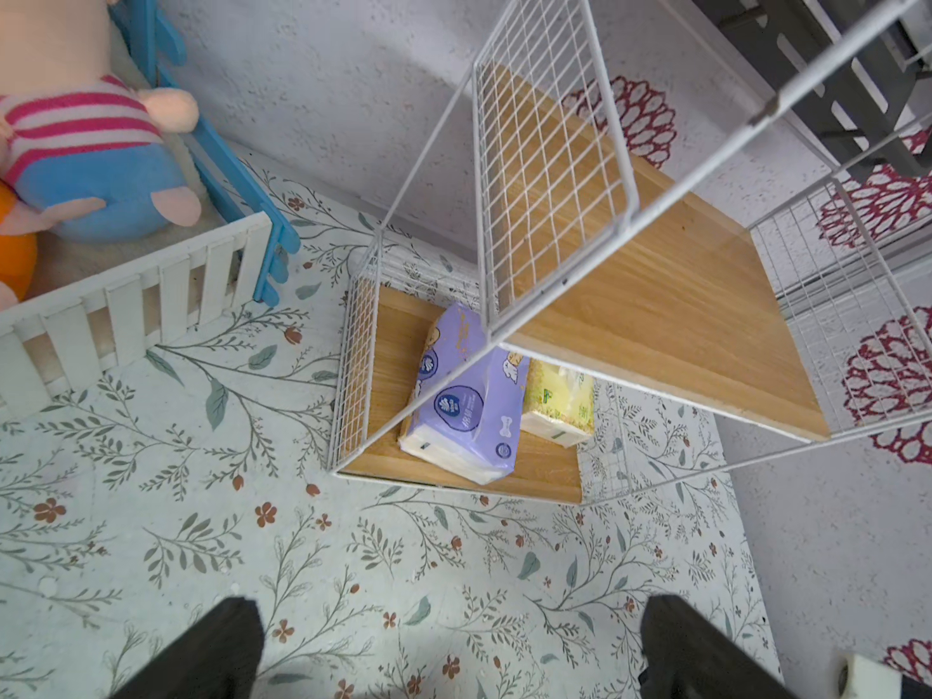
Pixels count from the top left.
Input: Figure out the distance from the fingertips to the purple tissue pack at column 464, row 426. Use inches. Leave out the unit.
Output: 10.8
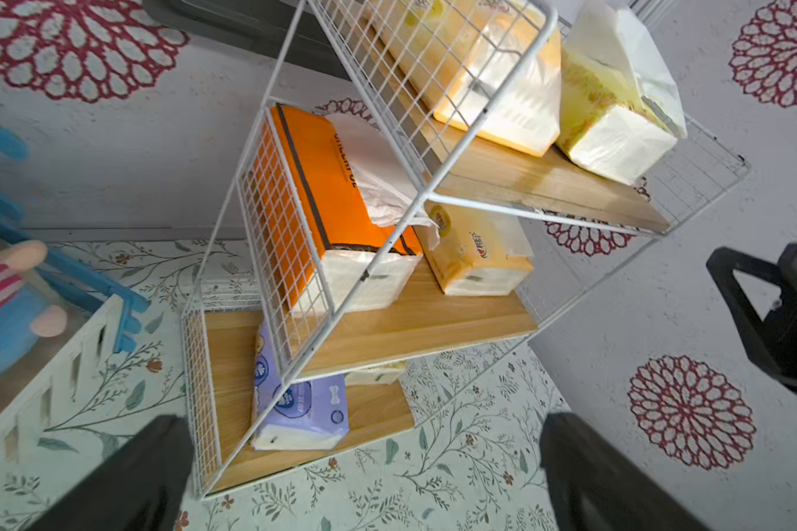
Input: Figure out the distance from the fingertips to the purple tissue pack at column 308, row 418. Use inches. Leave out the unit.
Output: 14.9
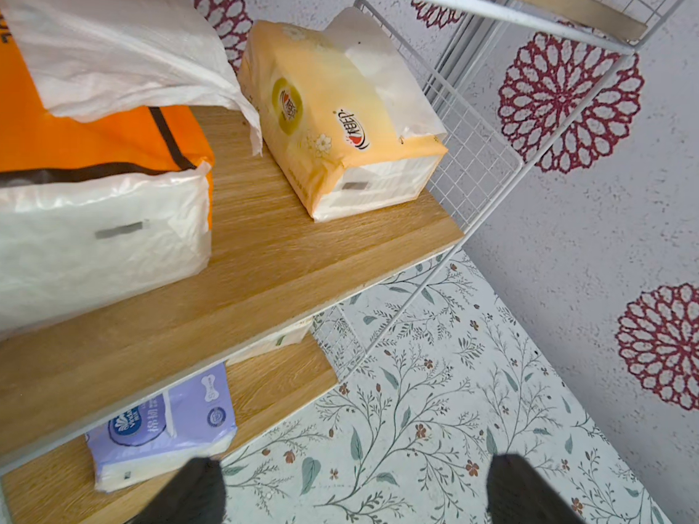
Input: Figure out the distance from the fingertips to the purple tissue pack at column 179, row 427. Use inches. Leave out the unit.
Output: 11.1
